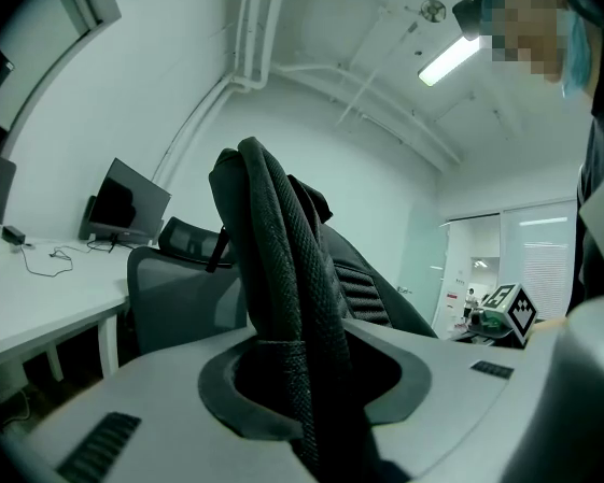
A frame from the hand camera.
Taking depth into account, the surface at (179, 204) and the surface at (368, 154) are 271 cm apart.
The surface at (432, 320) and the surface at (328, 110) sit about 403 cm from each other.
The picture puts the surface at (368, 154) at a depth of 232 cm.
